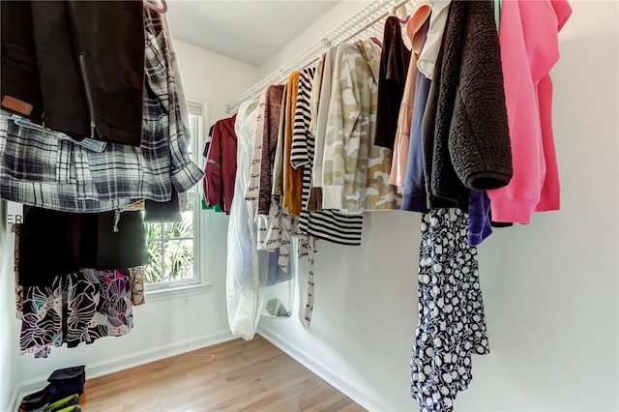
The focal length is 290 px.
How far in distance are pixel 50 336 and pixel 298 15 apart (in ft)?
7.56

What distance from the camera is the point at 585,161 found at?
901 mm

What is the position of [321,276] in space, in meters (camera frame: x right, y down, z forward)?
(0.08, 0.45, 1.87)

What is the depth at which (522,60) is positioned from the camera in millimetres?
632

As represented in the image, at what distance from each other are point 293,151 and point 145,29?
0.61m

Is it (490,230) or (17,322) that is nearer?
(490,230)

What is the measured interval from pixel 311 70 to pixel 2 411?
2.08 m

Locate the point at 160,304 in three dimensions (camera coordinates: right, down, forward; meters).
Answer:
(-1.10, 0.72, 2.13)

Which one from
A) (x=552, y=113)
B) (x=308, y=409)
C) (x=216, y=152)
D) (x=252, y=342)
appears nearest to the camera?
(x=552, y=113)

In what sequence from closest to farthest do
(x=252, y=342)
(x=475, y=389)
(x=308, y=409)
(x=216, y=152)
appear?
(x=475, y=389) → (x=308, y=409) → (x=216, y=152) → (x=252, y=342)

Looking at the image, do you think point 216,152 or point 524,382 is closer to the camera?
point 524,382

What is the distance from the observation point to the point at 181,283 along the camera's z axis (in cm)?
227

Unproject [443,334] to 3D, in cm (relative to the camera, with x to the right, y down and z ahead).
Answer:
(39, 37, 84)

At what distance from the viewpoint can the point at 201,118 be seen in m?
2.33

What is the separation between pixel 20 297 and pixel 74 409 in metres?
0.64

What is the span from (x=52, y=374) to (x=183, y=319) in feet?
2.49

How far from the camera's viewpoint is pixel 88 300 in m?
1.52

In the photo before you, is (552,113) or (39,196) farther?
(552,113)

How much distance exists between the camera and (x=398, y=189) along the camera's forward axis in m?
0.91

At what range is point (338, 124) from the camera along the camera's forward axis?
3.38ft

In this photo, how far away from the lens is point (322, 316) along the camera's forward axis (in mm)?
1868

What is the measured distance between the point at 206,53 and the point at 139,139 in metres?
1.94

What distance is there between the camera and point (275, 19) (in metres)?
1.96
